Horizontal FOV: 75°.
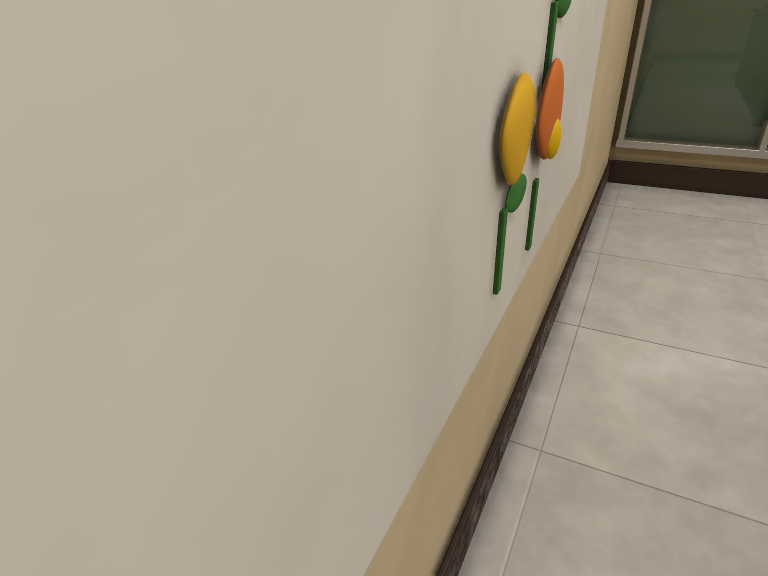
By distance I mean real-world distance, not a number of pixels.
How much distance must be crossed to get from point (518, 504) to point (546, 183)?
0.736 metres

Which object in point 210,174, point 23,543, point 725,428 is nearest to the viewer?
point 23,543

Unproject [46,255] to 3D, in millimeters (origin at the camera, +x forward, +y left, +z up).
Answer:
(131, 88, 9)

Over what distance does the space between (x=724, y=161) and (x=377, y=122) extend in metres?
3.048

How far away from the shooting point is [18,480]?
0.137 metres

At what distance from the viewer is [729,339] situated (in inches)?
64.12

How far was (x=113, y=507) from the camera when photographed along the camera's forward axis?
167 millimetres

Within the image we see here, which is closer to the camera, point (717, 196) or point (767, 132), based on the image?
point (767, 132)

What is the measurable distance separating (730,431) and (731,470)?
13.9 centimetres

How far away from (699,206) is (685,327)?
1.210m

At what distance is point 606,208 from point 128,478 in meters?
2.779

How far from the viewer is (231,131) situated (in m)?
0.181

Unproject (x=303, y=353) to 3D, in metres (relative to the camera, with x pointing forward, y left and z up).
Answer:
(0.255, 0.041, -0.033)

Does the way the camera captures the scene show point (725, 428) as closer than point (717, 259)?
Yes

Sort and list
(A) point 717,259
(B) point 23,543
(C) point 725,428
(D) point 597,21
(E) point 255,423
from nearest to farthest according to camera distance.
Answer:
(B) point 23,543 → (E) point 255,423 → (D) point 597,21 → (C) point 725,428 → (A) point 717,259

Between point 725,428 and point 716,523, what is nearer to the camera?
point 716,523

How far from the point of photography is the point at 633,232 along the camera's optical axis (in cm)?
234.8

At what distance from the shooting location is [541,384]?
1.480m

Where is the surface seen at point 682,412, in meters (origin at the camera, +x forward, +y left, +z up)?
(1.363, -0.810, -0.338)

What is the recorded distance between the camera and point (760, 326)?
1.682m

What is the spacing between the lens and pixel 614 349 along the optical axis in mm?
1608

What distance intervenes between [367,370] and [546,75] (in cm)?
47.5

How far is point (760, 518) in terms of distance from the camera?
1088mm
